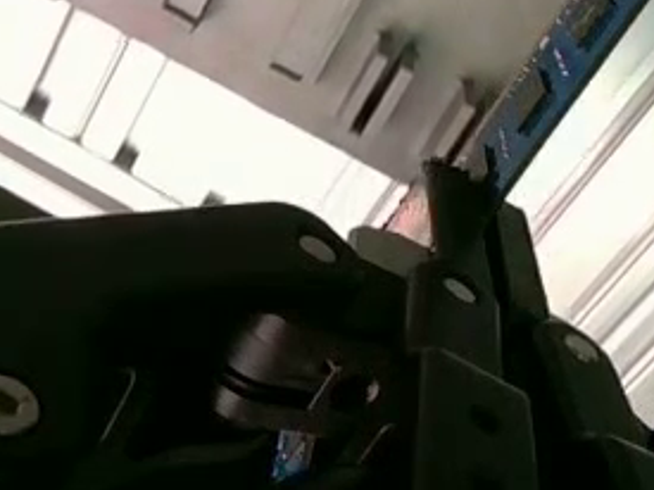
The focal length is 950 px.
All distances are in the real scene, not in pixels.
Q1. I want to know how far point (376, 105) is from point (593, 445). Roughly is fine. Tell me briefly.
A1. Just about 10 inches.

Q2. How far into the scene is point (300, 70), counting from the camera? Roughly is fine. Tell me briefly.
A2. The camera is 14 inches from point (300, 70).

Q3. Identify the one closer to the camera: point (593, 445) or point (590, 143). Tell me briefly.
A3. Pretty sure it's point (593, 445).

Q4. How far into the scene is point (170, 32), counting from the camera? Roughly is fine. Tell me briefly.
A4. The camera is 14 inches from point (170, 32).

Q5. Can you tell me which is farther away, point (610, 324) or point (376, 105)? Tell me briefly.
A5. Probably point (610, 324).

Q6. Give the depth of point (82, 170) relative to the camera. Roughly is fine. Tell me briefly.
A6. Roughly 16 inches.

Q7. Give me the direct distance from point (300, 70) to point (590, 143). Roughly is fine. Tell me briefly.
A7. ~5 inches

